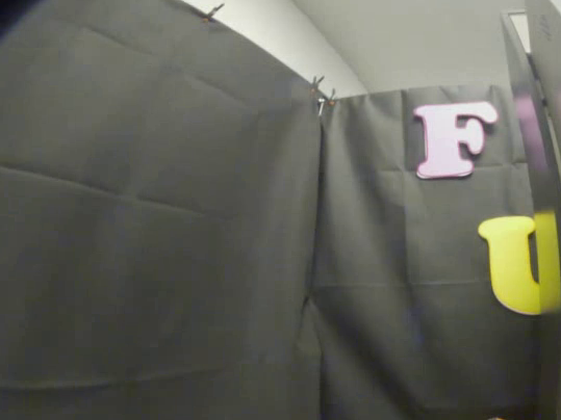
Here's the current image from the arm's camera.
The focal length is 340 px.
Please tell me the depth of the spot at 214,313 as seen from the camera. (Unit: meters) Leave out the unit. 0.725
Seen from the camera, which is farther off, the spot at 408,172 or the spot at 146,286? spot at 408,172
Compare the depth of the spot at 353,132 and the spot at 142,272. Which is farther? spot at 353,132
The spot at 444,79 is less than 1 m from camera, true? No
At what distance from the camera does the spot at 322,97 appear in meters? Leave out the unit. 1.299
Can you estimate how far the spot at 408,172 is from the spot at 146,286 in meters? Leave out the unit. 0.812
